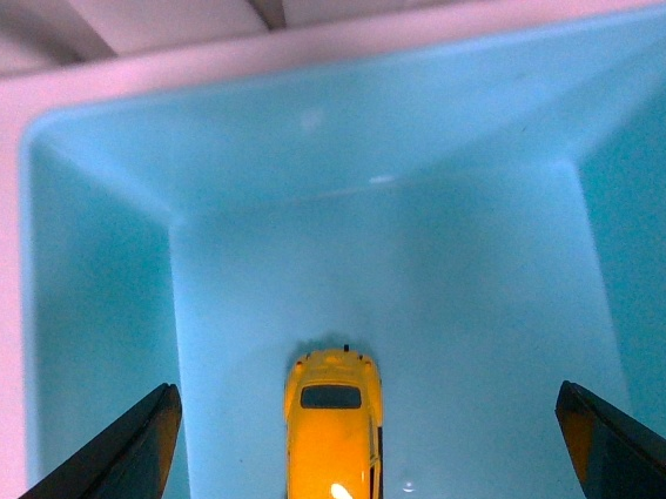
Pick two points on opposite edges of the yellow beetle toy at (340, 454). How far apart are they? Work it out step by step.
Physical size ≈ 4.3 cm
Opposite edges: (287, 454), (382, 454)
Size in pixels = 382 - 287 = 95 px
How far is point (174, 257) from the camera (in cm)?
25.3
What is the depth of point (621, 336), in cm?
22.5
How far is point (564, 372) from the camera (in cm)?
23.1
